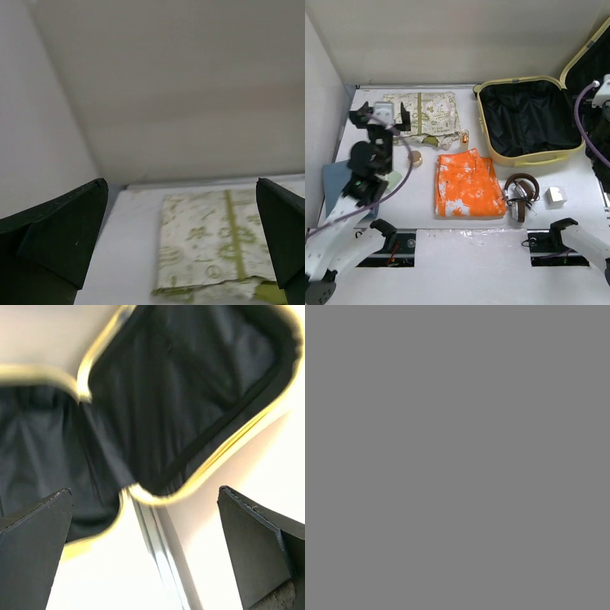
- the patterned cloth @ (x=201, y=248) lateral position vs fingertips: Right 3 centimeters
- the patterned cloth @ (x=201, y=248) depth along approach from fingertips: 10 centimeters
